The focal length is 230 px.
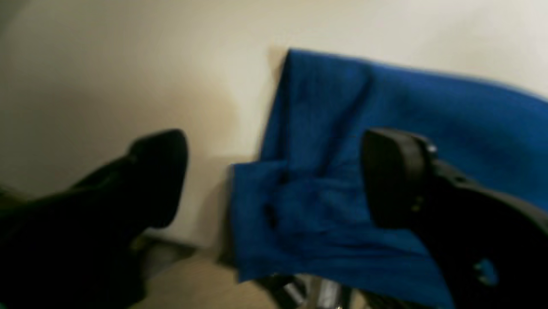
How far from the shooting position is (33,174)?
0.186m

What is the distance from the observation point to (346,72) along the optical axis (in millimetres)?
191

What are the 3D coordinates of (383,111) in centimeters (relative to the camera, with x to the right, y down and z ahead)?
(8.7, -3.8, 19.3)

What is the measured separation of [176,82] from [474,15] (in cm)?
26.9

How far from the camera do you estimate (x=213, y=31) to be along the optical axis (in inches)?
7.95

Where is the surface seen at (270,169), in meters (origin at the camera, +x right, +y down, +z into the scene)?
(-0.006, 0.009, 0.177)

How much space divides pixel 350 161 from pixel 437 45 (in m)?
0.130

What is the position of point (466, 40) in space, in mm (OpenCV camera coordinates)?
(165, -103, 202)

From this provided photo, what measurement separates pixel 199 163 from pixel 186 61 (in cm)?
8.9

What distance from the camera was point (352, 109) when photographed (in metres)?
0.191

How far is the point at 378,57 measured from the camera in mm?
199

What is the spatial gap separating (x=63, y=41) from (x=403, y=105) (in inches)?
11.87

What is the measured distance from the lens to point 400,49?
0.657ft

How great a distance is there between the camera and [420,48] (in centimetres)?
20.1

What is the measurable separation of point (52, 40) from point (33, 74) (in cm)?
3.4

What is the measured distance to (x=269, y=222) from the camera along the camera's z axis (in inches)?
6.90

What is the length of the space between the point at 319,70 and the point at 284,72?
2.9 cm

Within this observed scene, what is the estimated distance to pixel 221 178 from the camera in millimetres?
188
